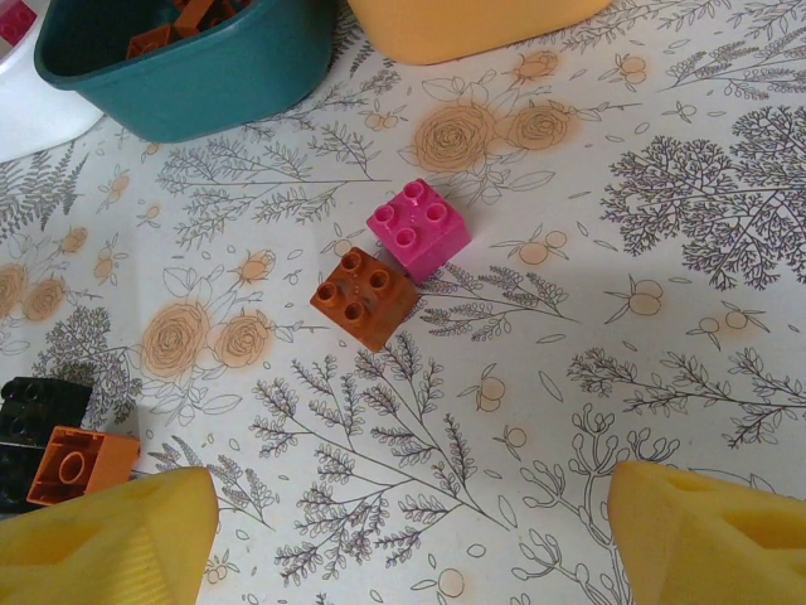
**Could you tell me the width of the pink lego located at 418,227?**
Around 1.2 inches.

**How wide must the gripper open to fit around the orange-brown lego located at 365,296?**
Around 1.4 inches.

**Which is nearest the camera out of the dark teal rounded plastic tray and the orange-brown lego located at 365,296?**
The orange-brown lego.

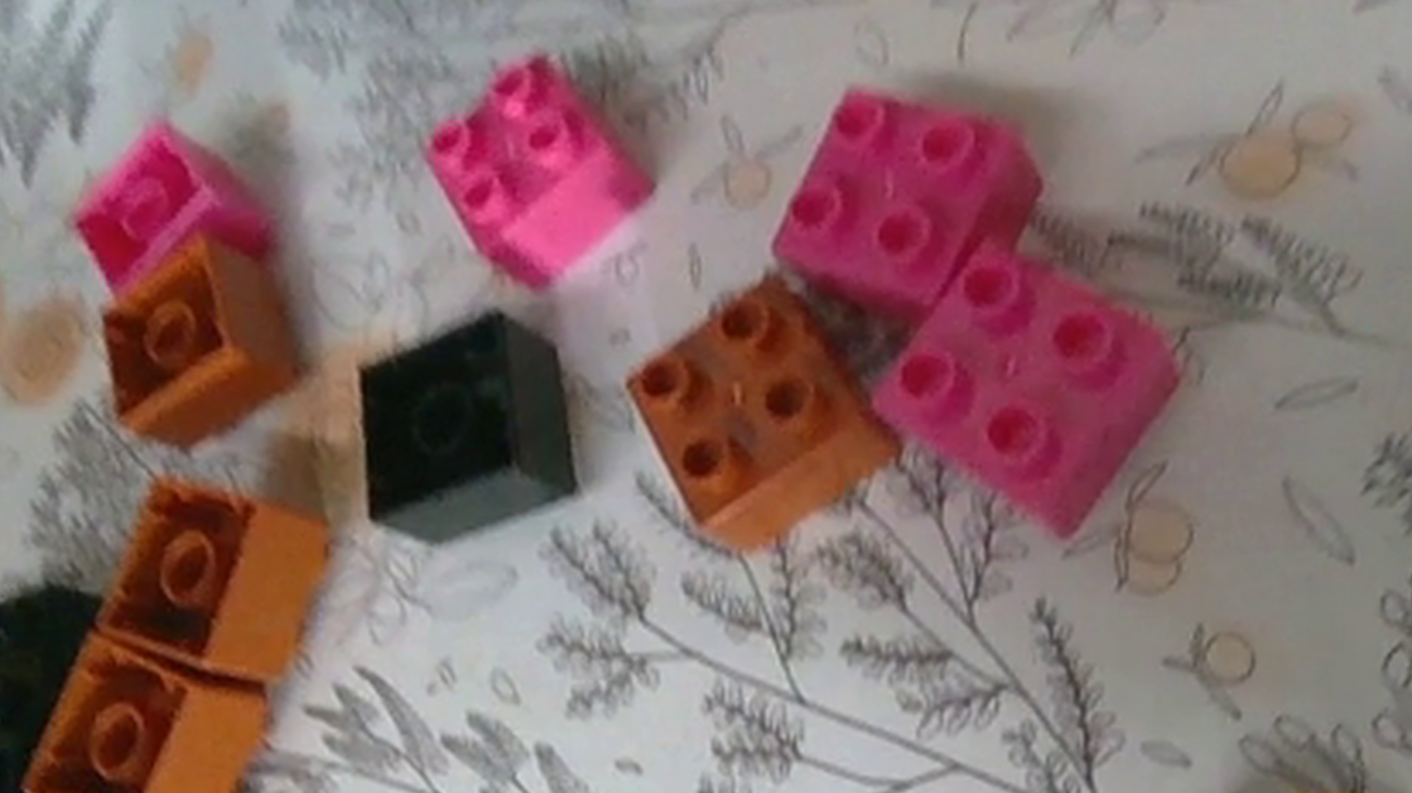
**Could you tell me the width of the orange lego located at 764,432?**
Around 1.2 inches.

